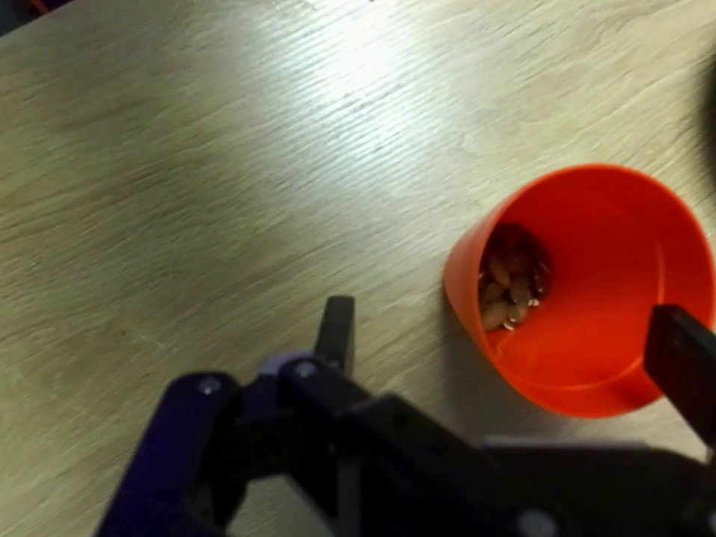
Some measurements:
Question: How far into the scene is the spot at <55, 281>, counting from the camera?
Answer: About 30.6 cm from the camera.

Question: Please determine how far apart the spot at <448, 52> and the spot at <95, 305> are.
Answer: It comes to 24.1 cm.

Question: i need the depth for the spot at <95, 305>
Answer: 30.7 cm.

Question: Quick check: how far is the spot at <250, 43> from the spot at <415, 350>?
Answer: I'd say 19.4 cm.

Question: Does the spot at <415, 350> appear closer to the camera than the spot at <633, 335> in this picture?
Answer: No

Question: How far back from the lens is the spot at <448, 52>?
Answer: Its depth is about 31.0 cm.

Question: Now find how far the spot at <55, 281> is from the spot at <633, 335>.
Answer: About 29.1 cm, straight-line.

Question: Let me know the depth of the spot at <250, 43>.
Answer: Its depth is about 30.8 cm.

